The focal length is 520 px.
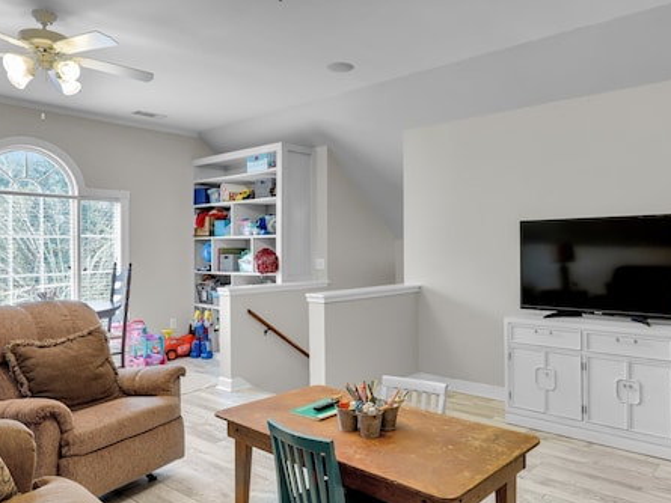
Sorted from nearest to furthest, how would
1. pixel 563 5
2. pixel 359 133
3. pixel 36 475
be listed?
pixel 36 475
pixel 563 5
pixel 359 133

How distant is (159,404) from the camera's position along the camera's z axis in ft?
9.61

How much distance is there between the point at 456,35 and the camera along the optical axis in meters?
3.53

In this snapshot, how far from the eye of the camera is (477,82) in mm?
4172

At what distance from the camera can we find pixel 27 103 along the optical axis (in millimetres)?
5494

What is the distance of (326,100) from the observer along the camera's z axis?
17.2ft

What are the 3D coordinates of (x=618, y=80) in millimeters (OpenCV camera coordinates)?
(2054, -1239, 3576)

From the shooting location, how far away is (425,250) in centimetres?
484

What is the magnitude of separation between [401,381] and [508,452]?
0.68 meters

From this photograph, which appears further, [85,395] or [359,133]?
[359,133]

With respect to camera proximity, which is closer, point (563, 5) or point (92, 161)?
point (563, 5)

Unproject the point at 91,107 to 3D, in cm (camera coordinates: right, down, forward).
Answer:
(-259, -154, 569)

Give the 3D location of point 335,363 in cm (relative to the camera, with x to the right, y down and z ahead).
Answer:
(1, 92, 424)

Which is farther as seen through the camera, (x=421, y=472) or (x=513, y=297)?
(x=513, y=297)

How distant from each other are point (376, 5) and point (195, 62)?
1.75m

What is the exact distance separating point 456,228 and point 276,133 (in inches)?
105

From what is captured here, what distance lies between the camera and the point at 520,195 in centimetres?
418

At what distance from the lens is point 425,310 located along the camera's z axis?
485cm

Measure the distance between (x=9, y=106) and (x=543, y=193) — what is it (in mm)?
5242

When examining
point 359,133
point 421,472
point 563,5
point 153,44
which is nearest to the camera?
point 421,472

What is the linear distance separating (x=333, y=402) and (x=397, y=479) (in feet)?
2.48

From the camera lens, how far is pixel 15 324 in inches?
114

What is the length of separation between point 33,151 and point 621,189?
5.67 m
